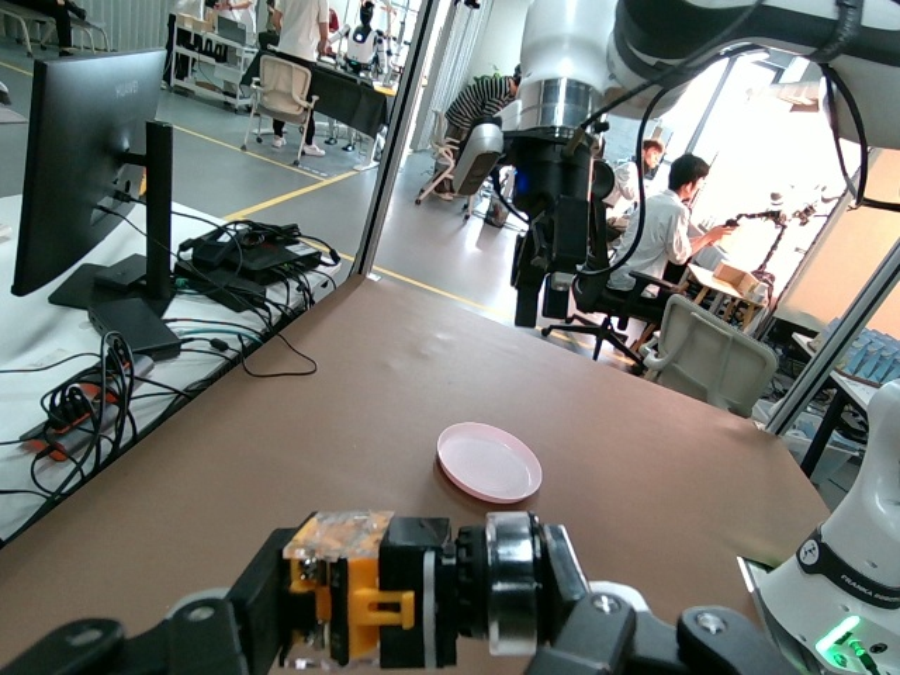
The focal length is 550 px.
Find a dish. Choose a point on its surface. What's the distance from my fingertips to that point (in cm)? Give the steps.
Where the fingertips would meet: at (420, 549), depth ≈ 16.4 cm
Dish: at (483, 457), depth ≈ 97.3 cm
Ahead = object depth - fingertip depth = 97.3 - 16.4 = 80.9 cm
Right of the fingertips ≈ 6.1 cm
Down from the fingertips ≈ 14.1 cm
Total distance = √(ahead² + right² + down²) = √(80.9² + 6.1² + 14.1²) = 82.3 cm
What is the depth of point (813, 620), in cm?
82.0
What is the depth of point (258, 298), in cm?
122.0
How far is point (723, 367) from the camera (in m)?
2.218
